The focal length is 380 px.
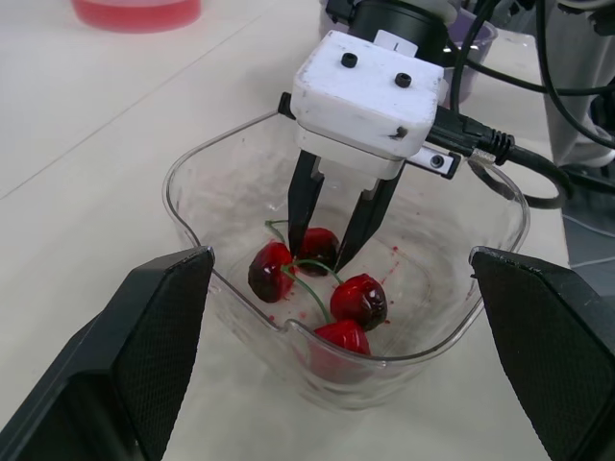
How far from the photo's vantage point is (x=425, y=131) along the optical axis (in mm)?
112

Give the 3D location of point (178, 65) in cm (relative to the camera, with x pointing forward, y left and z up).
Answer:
(41.6, 14.5, 18.4)

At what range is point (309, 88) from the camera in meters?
0.113

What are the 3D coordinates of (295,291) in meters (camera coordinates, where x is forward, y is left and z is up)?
(0.226, 0.008, -0.036)

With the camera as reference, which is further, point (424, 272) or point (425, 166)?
point (424, 272)

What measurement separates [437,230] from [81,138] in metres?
0.298

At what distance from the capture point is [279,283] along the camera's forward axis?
0.207 meters

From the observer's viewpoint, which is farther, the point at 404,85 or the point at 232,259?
the point at 232,259

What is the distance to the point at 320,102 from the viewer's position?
11.4 cm

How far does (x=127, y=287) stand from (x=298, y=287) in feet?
0.532

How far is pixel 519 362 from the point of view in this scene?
0.256 ft

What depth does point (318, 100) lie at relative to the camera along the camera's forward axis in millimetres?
114

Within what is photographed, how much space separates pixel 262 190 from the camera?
0.276 meters

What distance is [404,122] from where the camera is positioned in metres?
0.110

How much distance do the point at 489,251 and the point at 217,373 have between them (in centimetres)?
14.6

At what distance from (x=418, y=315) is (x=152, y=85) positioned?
1.110ft

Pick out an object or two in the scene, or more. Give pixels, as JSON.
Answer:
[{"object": "clear plastic bowl", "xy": [219, 182]}]

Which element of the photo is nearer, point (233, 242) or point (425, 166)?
point (425, 166)
